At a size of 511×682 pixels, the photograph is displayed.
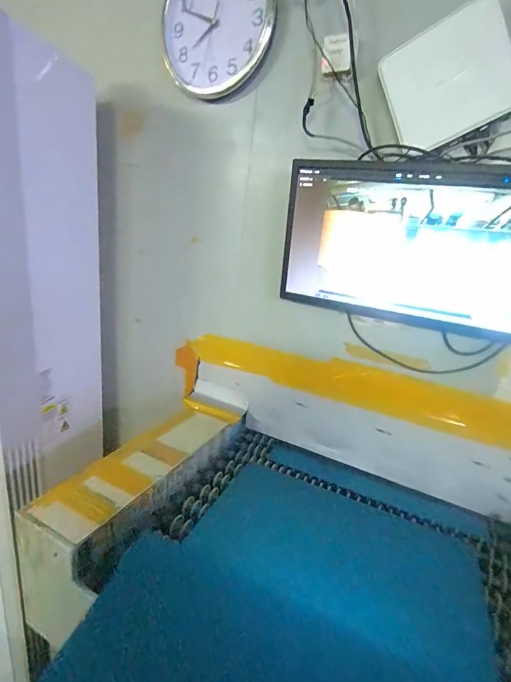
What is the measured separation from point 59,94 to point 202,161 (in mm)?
432

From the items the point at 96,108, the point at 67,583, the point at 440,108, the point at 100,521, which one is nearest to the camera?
the point at 100,521

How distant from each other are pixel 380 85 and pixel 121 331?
0.934 metres

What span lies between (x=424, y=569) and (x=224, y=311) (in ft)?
2.487

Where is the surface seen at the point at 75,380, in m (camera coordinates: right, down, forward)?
(-0.564, 0.124, 1.119)

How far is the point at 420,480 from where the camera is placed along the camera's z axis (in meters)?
0.870

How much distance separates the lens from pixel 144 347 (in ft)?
3.741

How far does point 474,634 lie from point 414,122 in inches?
36.02

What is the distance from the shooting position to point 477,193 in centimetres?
64.6

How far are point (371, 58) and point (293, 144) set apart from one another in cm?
20.8

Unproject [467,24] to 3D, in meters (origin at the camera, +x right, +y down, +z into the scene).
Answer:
(0.345, -0.516, 0.614)

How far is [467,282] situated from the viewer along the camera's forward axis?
2.394ft

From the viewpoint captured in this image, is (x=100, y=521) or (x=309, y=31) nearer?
(x=100, y=521)

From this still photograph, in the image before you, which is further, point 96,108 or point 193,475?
point 96,108

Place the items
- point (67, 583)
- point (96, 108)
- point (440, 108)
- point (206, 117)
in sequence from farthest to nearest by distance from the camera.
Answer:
1. point (96, 108)
2. point (206, 117)
3. point (67, 583)
4. point (440, 108)

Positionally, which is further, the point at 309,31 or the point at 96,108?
the point at 96,108

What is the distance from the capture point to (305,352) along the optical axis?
37.44 inches

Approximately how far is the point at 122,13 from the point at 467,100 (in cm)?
123.0

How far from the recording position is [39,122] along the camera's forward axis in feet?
3.336

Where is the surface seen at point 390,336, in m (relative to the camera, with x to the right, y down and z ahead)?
(0.307, -0.009, 0.836)

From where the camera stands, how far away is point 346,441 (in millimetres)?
941

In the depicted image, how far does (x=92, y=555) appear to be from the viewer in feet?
1.955

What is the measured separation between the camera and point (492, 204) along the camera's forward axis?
25.30 inches
